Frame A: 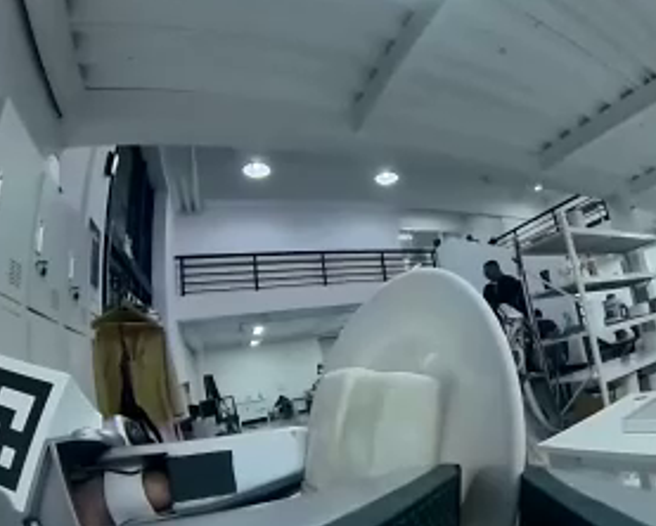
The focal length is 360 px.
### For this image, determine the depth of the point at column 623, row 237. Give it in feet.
The depth is 7.8 ft.

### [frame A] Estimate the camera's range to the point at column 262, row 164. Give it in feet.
23.0 ft or so.

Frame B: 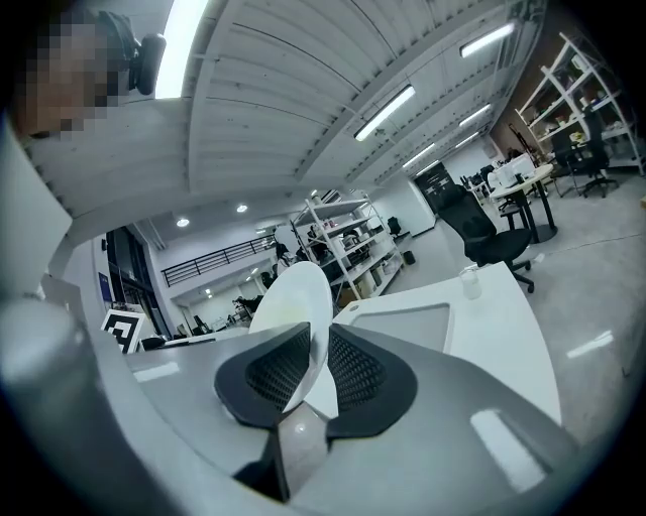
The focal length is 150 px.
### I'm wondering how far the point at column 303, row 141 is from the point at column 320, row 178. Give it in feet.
Close to 4.2 ft.

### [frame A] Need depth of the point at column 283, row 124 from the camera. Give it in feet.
I'd estimate 8.1 ft.

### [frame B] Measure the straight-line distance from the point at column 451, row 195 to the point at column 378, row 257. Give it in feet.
About 5.6 ft.

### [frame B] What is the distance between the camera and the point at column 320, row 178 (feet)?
About 10.8 ft from the camera.

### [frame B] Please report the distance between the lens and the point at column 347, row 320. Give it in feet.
Maybe 2.2 ft.

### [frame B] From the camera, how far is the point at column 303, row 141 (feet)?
Maybe 6.7 ft.

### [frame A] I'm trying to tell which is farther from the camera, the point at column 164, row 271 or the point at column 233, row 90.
The point at column 164, row 271, by depth.

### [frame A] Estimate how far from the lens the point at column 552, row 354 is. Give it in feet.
Roughly 8.7 ft from the viewpoint.

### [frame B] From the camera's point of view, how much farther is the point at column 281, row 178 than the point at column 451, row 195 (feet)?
Around 4.5 ft, I think.

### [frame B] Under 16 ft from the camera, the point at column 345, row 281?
yes

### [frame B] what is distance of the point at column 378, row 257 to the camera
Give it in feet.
Estimated at 9.1 ft.

